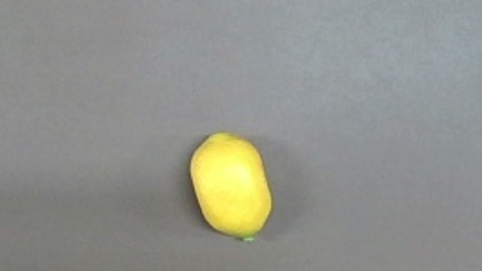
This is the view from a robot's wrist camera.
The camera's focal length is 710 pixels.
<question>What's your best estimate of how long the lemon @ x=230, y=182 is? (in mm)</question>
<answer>87</answer>
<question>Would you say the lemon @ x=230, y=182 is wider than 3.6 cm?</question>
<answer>Yes.</answer>
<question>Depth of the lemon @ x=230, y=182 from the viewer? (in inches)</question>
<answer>22.1</answer>
